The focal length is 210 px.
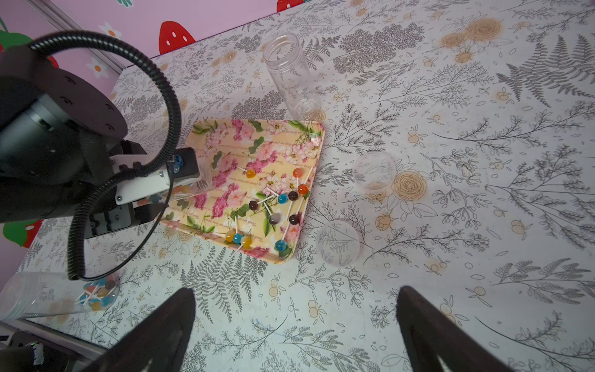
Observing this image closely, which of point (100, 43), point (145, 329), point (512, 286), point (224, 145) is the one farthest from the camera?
point (224, 145)

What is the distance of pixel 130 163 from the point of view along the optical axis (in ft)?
0.678

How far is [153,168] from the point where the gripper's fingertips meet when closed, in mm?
179

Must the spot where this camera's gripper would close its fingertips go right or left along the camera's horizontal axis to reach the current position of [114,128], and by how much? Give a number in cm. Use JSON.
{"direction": "left", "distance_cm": 14.1}

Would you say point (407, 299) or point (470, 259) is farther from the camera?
point (470, 259)

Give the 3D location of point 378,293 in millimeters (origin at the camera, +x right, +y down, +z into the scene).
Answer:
(98, 119, 239)

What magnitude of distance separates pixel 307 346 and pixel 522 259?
0.796 feet

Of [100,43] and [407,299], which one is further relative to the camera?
[100,43]

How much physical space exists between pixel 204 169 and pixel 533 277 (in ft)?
1.509

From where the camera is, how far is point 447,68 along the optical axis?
31.7 centimetres

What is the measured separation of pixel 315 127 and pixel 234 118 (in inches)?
7.49

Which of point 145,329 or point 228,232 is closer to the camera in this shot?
point 145,329

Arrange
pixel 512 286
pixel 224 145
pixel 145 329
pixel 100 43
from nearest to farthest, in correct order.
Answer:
pixel 145 329 < pixel 100 43 < pixel 512 286 < pixel 224 145

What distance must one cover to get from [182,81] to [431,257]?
0.670 metres

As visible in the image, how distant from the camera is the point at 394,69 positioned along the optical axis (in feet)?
1.142

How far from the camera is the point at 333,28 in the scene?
0.443 m

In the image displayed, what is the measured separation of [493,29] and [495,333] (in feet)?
1.270

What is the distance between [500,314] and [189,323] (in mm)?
275

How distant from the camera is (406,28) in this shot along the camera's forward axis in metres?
0.373

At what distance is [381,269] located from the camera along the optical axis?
0.812ft

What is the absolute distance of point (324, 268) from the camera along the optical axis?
0.883 ft

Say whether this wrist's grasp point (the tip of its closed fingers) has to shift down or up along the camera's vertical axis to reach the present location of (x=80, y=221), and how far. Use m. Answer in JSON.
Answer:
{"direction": "up", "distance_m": 0.021}

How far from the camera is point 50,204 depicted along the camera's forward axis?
0.561 ft

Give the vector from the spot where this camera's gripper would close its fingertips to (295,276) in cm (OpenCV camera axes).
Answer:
(0.2, 6.7, 18.2)

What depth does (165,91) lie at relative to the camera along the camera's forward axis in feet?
0.539

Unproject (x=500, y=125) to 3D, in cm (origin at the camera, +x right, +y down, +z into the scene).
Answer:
(26.1, -6.7, 26.2)

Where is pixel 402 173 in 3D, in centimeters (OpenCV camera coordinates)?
(14.7, -1.2, 28.1)
